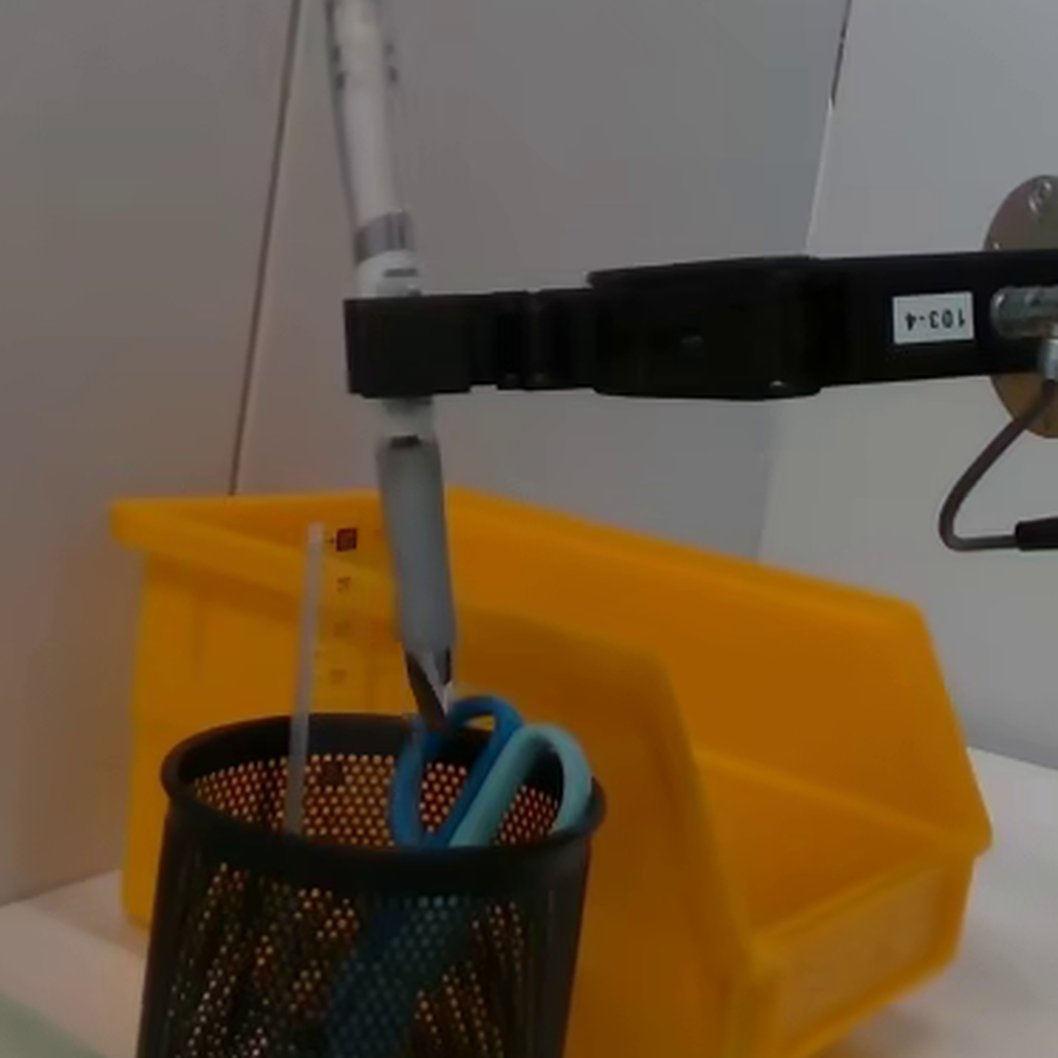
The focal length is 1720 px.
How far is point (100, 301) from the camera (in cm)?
48.5
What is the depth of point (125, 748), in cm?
52.6
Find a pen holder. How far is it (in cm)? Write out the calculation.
Location: (326, 960)
Opposite edges: (157, 895), (577, 932)
Apparent span = sqrt((577 - 157)**2 + (932 - 895)**2) = 422 px
Actual span ~ 7.5 cm
Distance = focal length * actual span / apparent span = 1720 * 7.5 / 422 = 30.6 cm
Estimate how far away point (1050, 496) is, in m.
0.841
